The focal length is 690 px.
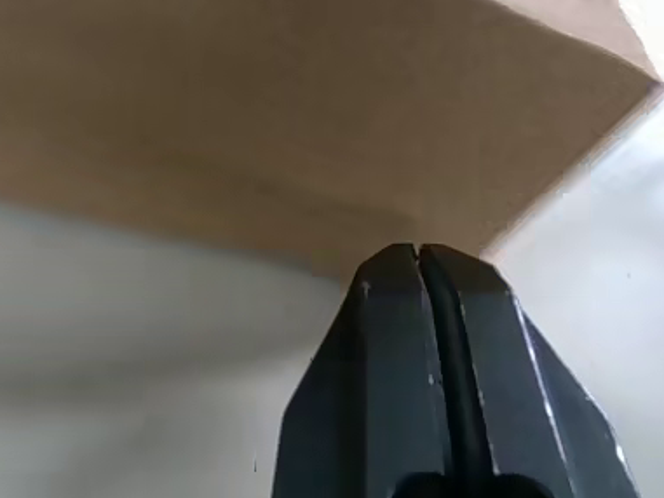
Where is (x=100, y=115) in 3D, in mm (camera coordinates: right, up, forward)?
(-27, 16, 82)

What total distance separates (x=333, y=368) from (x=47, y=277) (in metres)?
0.048

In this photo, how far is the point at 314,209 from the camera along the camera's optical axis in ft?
0.314

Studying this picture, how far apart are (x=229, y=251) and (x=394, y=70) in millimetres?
45

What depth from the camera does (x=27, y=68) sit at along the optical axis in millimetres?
76

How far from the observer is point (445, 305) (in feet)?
0.245

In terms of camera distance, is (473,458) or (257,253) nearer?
(473,458)

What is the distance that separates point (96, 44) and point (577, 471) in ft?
0.206

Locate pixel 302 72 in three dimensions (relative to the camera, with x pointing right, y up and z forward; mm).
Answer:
(-3, 20, 76)

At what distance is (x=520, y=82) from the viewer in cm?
8.0

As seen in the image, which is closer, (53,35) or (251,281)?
(53,35)

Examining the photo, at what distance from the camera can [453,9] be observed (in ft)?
0.235

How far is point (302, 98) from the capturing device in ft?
0.259

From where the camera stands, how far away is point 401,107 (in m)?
0.081

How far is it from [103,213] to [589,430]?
0.073 metres

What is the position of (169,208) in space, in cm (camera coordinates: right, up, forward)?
(-2.3, 0.6, 9.9)

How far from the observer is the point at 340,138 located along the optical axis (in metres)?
0.085

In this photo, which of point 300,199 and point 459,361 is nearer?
point 459,361

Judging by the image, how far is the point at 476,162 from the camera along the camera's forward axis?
9.0cm
